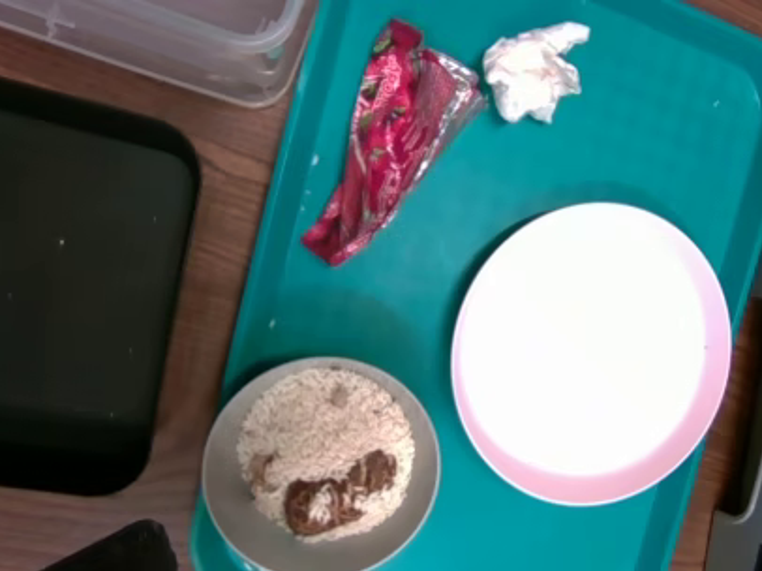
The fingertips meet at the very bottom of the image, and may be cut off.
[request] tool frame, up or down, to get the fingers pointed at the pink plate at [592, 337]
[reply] For pointing at the pink plate at [592, 337], the required vertical shift in the gripper frame is down.
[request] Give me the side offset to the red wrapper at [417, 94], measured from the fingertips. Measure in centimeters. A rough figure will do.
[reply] It's 3 cm to the left.
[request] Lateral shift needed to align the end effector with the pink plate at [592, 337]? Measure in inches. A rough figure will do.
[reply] Something like 3 in to the right.
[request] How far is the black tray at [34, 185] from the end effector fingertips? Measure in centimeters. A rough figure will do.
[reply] Around 33 cm to the black tray at [34, 185].
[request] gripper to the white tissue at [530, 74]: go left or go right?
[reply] Right, as far as I can tell.
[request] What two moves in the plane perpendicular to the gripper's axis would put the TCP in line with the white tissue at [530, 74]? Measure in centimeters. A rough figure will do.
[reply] It's 3 cm to the right and 6 cm up.
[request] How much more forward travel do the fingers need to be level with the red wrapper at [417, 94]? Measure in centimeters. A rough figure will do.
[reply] About 28 cm.
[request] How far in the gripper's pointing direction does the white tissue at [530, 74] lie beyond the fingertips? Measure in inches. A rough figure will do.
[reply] Something like 12 in.
